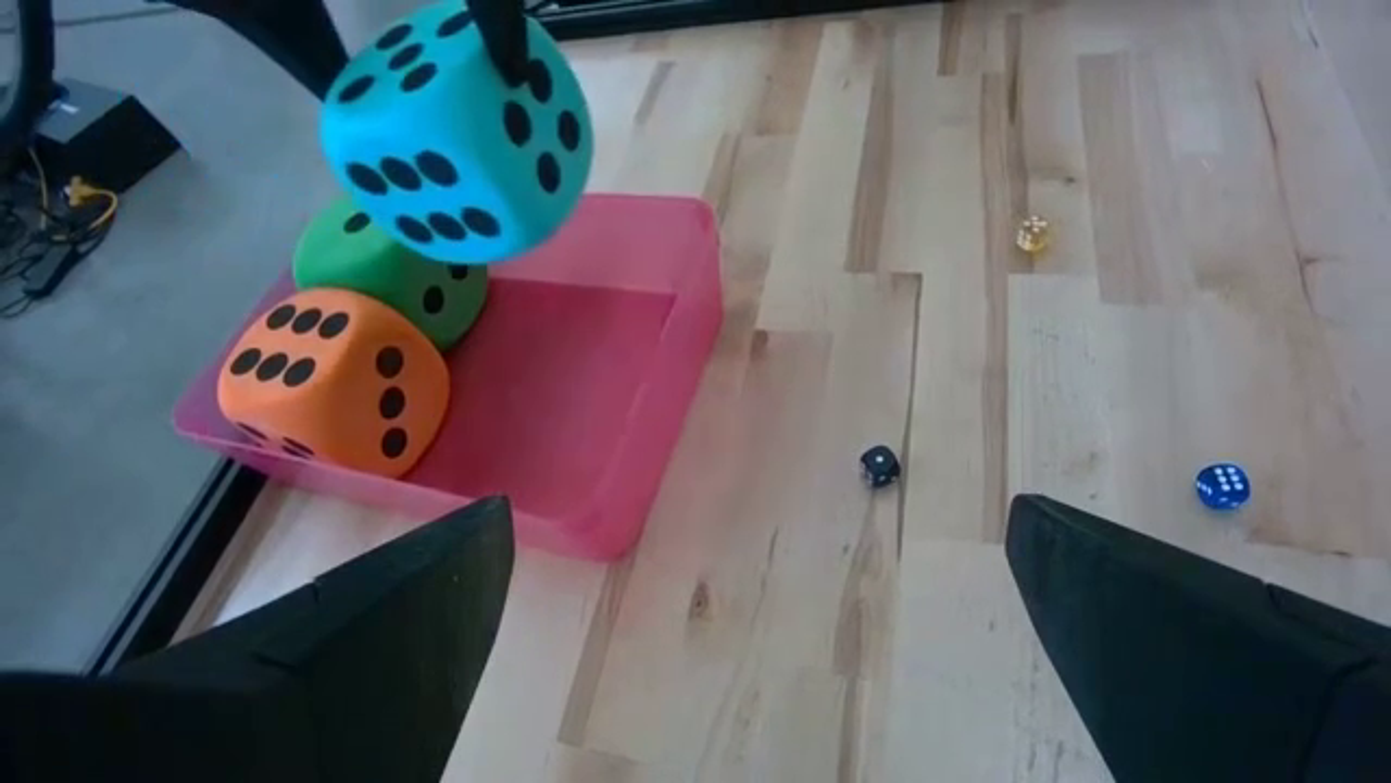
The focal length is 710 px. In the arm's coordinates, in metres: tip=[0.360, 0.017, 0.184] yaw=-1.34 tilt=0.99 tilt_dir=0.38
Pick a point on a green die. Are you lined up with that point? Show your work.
Green die: pixel (396, 266)
Going straight down, the gripper lands at: (845, 747)
Offset right in the picture ~ -0.209 m
Offset up in the picture ~ 0.233 m
Picture right, in the arm's axes = (cos(yaw), sin(yaw)) = (cos(-1.34), sin(-1.34)) = (0.229, -0.973)
Picture up, in the arm's axes = (-sin(yaw), cos(yaw)) = (0.973, 0.229)
Move = offset right * picture right + offset up * picture up = -0.209 * (0.229, -0.973) + 0.233 * (0.973, 0.229) = (0.179, 0.257) m
Goal = tip + move = (0.360, 0.017) + (0.179, 0.257) = (0.539, 0.274) m
Length of the move = sqrt(0.179**2 + 0.257**2) = 0.313 m
Lined up (within 0.02 m)? 0.313 >= 0.02, so no
